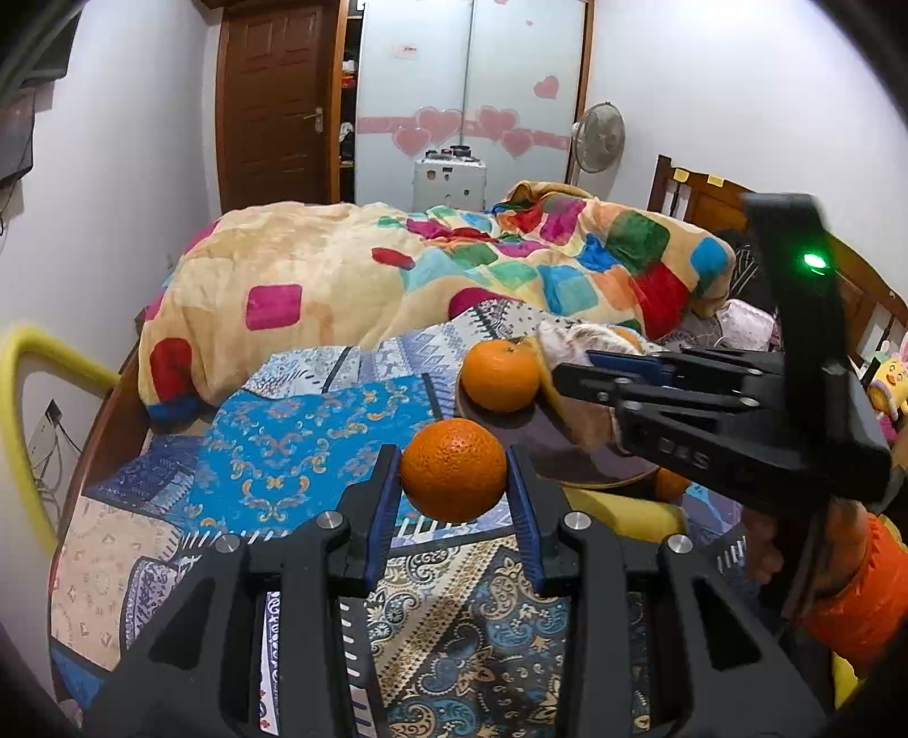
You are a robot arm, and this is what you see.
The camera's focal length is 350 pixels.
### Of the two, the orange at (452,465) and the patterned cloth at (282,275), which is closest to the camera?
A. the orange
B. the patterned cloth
A.

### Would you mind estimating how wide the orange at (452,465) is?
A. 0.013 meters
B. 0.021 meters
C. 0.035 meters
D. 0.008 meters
C.

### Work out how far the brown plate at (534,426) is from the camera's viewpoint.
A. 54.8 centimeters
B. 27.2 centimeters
B.

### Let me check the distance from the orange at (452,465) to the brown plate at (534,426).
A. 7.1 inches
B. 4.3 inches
A.

